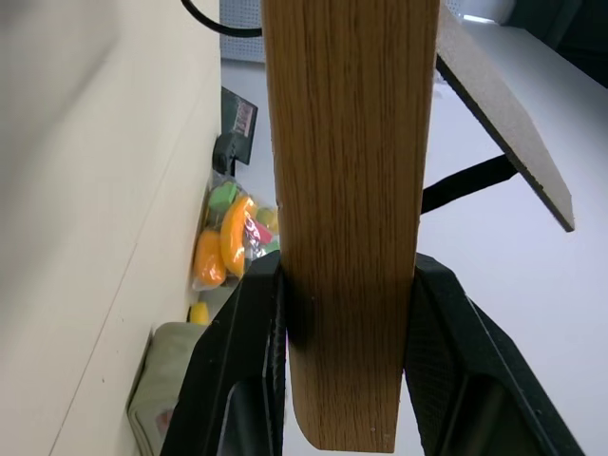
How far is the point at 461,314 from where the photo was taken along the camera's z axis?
67mm

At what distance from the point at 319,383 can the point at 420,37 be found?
7.7cm

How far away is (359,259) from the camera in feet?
0.25

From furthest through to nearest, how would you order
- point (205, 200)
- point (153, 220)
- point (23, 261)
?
point (205, 200) > point (153, 220) > point (23, 261)

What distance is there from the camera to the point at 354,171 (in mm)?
70

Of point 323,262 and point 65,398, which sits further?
point 65,398

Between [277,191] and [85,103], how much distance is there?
16.0cm

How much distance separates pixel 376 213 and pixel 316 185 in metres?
0.01

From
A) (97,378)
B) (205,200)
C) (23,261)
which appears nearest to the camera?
(23,261)

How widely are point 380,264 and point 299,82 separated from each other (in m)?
0.04

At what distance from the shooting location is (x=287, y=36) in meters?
0.06

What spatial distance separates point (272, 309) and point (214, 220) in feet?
1.60

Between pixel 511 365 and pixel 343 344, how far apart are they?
0.116ft

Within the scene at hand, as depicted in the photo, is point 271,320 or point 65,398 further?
point 65,398

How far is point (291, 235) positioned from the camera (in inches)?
2.99

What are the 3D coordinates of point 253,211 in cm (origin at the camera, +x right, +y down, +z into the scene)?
(-6.5, -2.3, 53.2)

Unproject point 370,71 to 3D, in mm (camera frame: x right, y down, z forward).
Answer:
(12, -27, 64)

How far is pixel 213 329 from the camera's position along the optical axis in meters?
0.07

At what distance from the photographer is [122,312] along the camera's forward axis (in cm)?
27.5

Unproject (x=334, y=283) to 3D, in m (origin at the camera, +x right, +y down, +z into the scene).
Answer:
(0.007, 0.012, 0.079)

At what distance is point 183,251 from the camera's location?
0.46 metres

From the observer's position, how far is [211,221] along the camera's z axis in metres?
0.55
